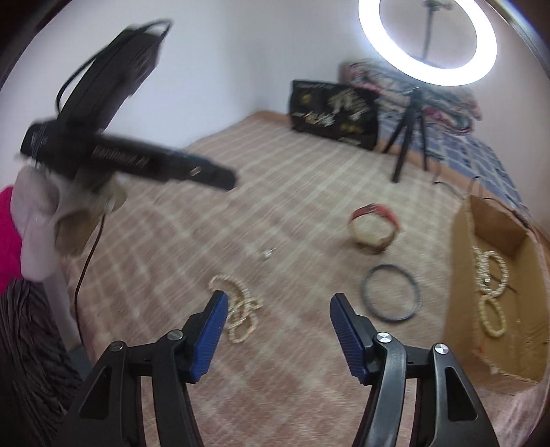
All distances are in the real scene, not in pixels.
The vector from the spot at [217, 69] to the spot at [287, 328] has a length of 64 centimetres.
In this image, the depth of the spot at [217, 69] is roughly 43 centimetres.
The range from the camera to the spot at [287, 328] is 18 centimetres.
